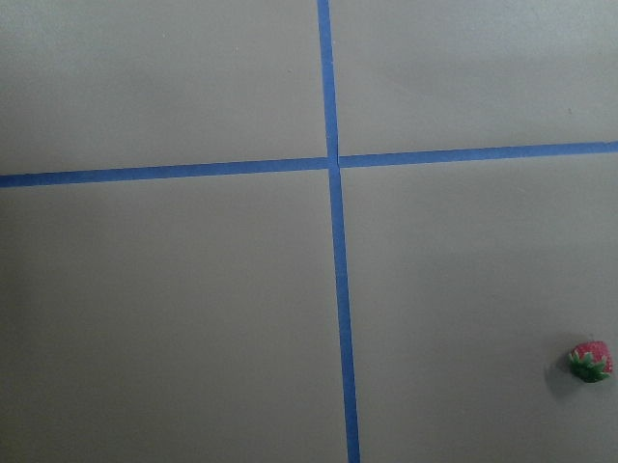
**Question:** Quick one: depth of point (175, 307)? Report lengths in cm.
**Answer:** Around 36.2 centimeters.

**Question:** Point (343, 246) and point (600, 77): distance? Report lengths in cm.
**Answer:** Around 26.5 centimeters.

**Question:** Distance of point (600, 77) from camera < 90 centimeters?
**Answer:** Yes.

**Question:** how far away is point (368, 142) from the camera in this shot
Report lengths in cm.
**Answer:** Around 37.3 centimeters.

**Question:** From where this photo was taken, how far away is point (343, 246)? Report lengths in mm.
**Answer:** Around 369 millimeters.

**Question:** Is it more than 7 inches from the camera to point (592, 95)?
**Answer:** Yes.

